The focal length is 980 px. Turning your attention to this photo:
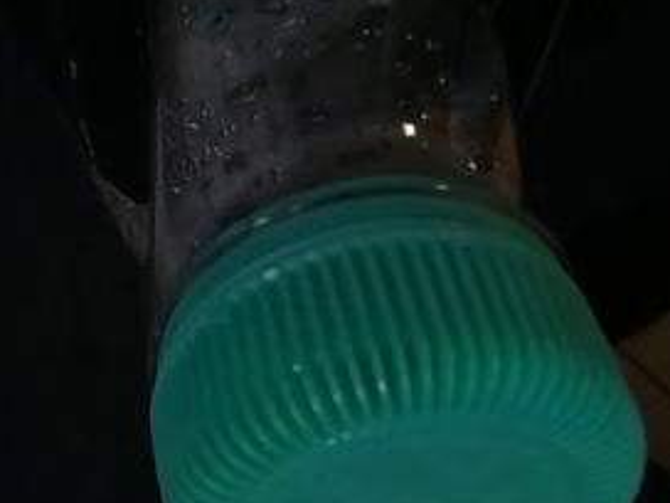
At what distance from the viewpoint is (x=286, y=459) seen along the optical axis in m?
0.063

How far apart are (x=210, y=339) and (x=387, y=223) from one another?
0.014 meters

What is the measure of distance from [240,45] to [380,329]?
27mm

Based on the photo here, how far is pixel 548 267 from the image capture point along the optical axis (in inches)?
2.68

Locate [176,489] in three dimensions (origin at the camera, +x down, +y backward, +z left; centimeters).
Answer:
(1.7, -6.6, 1.1)

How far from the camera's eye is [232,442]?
0.062m

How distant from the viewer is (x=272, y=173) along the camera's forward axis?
2.71 inches

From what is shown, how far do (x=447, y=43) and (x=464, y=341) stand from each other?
0.026 metres

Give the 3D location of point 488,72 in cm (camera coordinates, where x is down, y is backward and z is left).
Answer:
(-1.3, -7.5, -1.1)

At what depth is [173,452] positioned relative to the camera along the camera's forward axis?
0.218ft

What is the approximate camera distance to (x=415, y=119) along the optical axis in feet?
0.231

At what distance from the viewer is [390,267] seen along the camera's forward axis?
6.0 centimetres

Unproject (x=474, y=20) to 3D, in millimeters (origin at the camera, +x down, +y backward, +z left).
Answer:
(-17, -76, -10)

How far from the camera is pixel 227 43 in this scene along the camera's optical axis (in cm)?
7.4

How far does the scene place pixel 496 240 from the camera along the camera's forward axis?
6.6 centimetres

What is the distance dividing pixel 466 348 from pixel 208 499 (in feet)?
0.067
